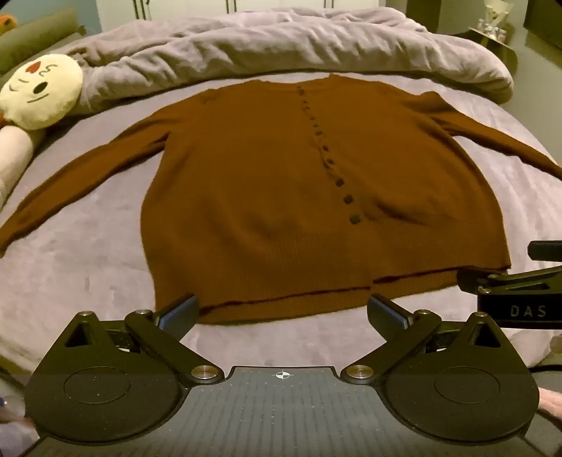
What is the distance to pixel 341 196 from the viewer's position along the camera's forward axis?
0.281 metres

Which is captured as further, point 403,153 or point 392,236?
point 403,153

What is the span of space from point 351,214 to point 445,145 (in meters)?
0.251

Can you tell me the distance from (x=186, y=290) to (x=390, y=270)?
190 millimetres

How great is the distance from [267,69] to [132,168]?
42.7 centimetres

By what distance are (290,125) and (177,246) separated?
256 mm

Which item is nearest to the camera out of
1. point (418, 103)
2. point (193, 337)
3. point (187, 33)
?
point (193, 337)

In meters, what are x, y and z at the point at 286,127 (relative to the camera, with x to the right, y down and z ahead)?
(0.007, -0.164, 0.382)

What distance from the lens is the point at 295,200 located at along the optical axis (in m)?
0.281

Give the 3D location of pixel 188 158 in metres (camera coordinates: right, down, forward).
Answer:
(-0.130, -0.104, 0.340)

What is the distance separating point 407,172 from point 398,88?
37.3 centimetres

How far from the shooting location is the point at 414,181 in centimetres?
29.3

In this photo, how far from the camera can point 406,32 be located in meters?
0.509

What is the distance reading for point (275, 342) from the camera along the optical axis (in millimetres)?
208

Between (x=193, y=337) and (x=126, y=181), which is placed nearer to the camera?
(x=193, y=337)

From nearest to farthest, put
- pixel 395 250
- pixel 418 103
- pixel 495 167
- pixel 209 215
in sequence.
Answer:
pixel 395 250, pixel 209 215, pixel 495 167, pixel 418 103

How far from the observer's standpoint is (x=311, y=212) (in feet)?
0.887

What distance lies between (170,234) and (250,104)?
1.014 feet

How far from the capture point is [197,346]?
0.205 metres

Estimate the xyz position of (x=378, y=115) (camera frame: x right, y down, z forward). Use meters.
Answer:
(0.173, -0.211, 0.413)

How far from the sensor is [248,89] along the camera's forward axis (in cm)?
48.9

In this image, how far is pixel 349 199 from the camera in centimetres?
27.5
